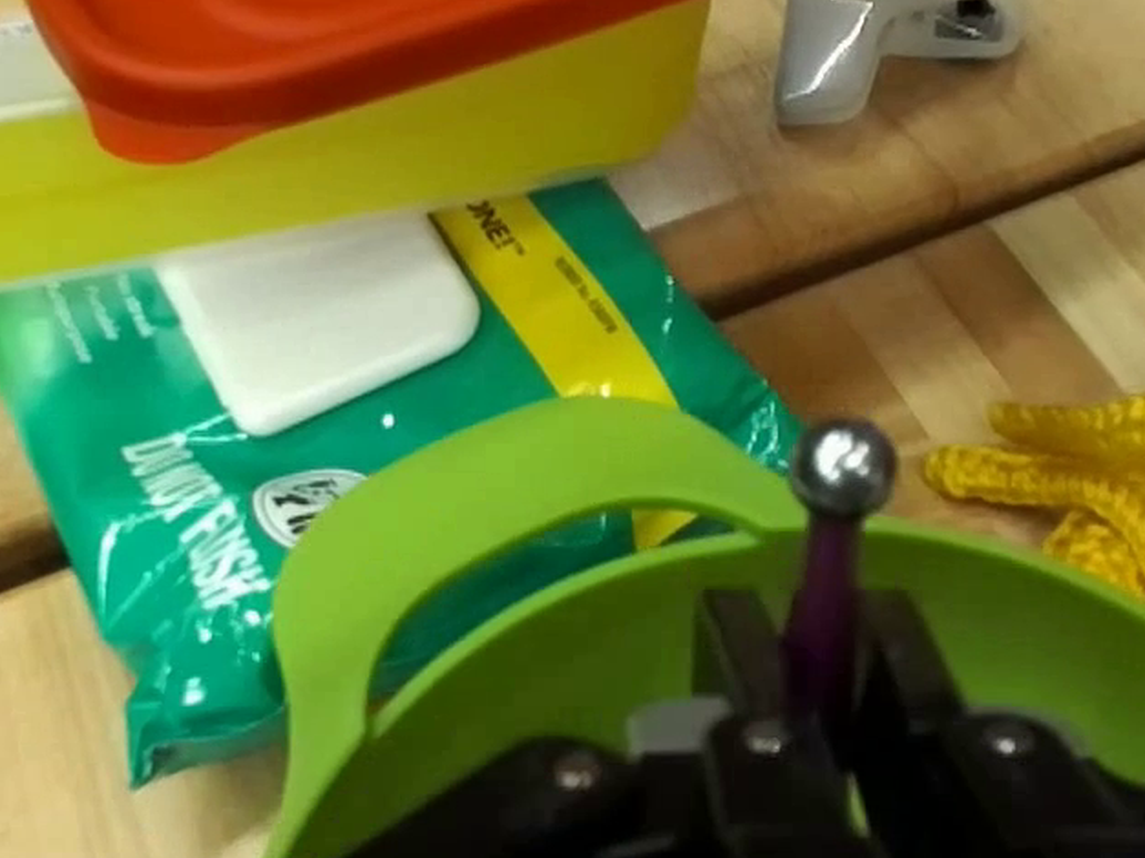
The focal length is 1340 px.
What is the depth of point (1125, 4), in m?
0.414
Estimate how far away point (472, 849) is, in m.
0.108
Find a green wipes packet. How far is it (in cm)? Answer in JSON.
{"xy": [187, 502], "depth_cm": 28.1}
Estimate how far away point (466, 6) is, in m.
0.224
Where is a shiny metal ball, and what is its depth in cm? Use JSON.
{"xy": [844, 460], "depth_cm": 14.8}
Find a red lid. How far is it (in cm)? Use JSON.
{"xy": [245, 10], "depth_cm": 23.9}
